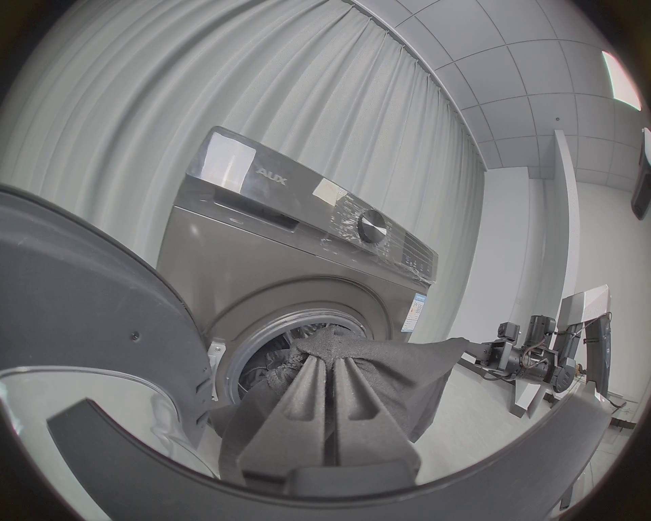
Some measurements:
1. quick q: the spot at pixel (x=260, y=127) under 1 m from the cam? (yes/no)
yes
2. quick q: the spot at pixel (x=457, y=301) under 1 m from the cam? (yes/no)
no
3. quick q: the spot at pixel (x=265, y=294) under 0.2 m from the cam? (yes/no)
no
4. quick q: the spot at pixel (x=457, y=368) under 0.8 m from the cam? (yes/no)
no
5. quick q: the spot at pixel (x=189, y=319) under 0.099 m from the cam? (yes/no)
no
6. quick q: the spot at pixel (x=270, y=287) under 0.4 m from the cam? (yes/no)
yes
